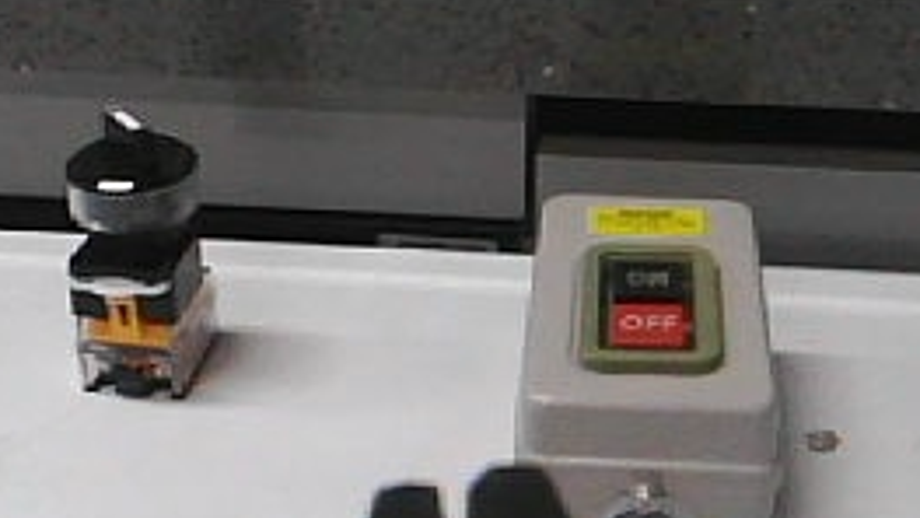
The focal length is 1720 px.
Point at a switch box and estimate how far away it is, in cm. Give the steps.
Location: (652, 379)
Endpoints: (519, 388), (781, 388)
Size in pixels = 781 - 519 = 262 px
Physical size ≈ 5.8 cm
Depth = focal length · physical size / size in pixels = 1720 · 5.8 / 262 = 38.1 cm
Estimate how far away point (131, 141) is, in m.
0.455
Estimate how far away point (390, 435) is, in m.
0.454
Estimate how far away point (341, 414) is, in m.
0.463
